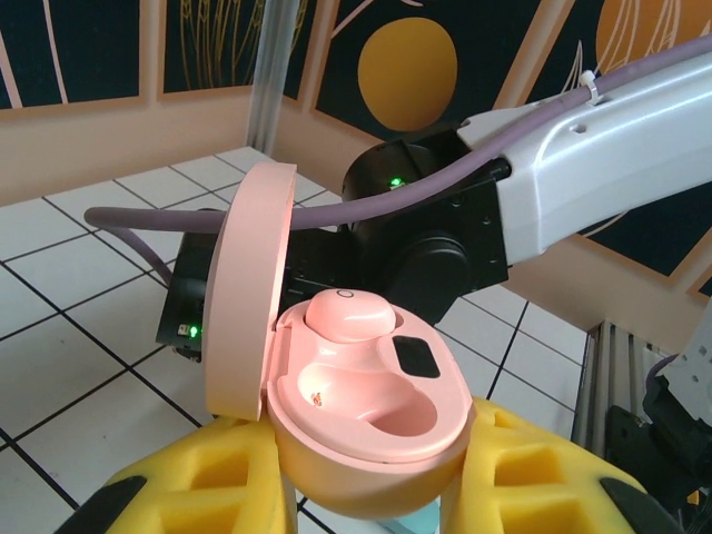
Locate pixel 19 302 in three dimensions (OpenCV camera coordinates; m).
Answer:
(-0.329, 0.032, 0.429)

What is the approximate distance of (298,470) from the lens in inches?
2.85

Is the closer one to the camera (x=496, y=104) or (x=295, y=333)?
(x=295, y=333)

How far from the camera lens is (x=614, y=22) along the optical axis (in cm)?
57.6

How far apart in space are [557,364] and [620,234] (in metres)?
0.235

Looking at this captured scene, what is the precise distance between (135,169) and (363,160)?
0.596 m

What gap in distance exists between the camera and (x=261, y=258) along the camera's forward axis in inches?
2.83

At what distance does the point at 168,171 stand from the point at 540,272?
64.0 centimetres

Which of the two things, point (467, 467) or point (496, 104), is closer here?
point (467, 467)

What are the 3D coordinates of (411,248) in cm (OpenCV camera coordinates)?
(2.3, -0.8, 17.6)

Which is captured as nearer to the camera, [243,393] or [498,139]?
[243,393]

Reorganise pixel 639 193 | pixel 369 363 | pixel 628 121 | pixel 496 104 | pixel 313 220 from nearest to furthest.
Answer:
pixel 369 363 < pixel 313 220 < pixel 628 121 < pixel 639 193 < pixel 496 104

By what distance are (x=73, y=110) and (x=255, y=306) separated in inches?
25.10

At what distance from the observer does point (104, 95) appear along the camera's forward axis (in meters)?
0.588

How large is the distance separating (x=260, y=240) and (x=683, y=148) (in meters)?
0.203

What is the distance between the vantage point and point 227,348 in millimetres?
70

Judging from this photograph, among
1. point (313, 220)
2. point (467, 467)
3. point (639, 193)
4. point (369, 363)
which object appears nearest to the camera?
point (467, 467)

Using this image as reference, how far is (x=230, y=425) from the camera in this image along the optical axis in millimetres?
77

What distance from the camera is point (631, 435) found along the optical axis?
50.1cm

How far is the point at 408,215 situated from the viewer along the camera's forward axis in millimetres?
175

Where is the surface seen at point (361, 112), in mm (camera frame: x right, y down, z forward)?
(13, -283, 795)

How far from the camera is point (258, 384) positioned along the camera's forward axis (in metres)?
0.072

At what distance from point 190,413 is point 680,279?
0.695m
